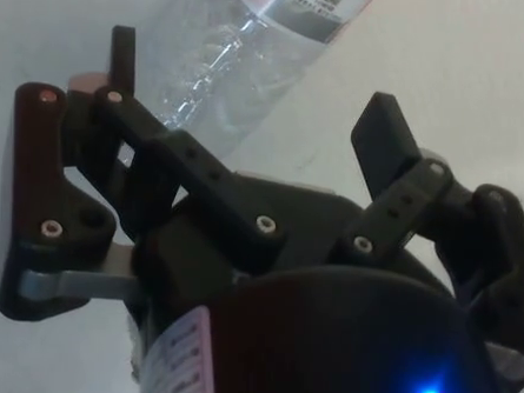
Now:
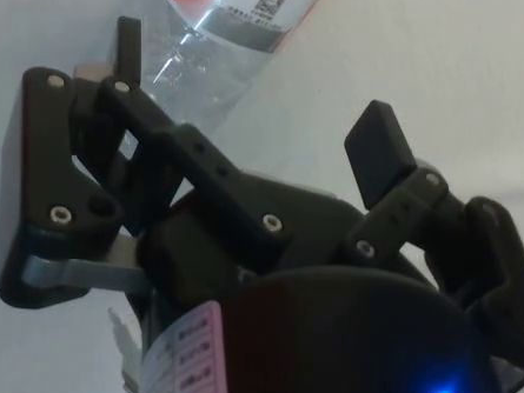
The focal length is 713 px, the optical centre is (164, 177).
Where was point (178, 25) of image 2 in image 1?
[239, 11]
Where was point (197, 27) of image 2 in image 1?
[260, 14]
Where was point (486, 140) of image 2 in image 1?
[508, 145]
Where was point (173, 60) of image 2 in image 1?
[232, 46]
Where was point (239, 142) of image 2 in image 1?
[272, 135]
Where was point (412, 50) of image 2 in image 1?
[448, 51]
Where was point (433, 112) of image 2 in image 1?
[461, 114]
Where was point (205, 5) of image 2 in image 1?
out of view
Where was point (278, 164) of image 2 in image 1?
[306, 158]
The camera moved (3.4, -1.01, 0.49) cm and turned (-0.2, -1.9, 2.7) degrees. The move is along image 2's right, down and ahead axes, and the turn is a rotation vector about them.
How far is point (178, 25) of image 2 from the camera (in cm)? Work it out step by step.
In image 1: (239, 11)
Lens distortion: small
Without the rotation = (239, 11) rotated by (0.2, 1.9, -2.7) degrees = (255, 4)
Shift in x = 255 - 178 = 77 px
Pixels from centre = 255 - 164 = 91 px
Depth = (focal length × move right - pixels from centre × move ahead) / shift = (713 × 3.4 - 91 × 0.49) / 77 = (2424.2 - 44.59) / 77 = 2379.61 / 77 = 30.9 cm
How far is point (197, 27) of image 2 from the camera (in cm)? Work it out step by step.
In image 1: (260, 14)
Lens distortion: small
Without the rotation = (260, 14) rotated by (0.2, 1.9, -2.7) degrees = (276, 6)
Shift in x = 276 - 197 = 79 px
Pixels from centre = 276 - 164 = 112 px
Depth = (focal length × move right - pixels from centre × move ahead) / shift = (713 × 3.4 - 112 × 0.49) / 79 = (2424.2 - 54.88) / 79 = 2369.32 / 79 = 30.0 cm
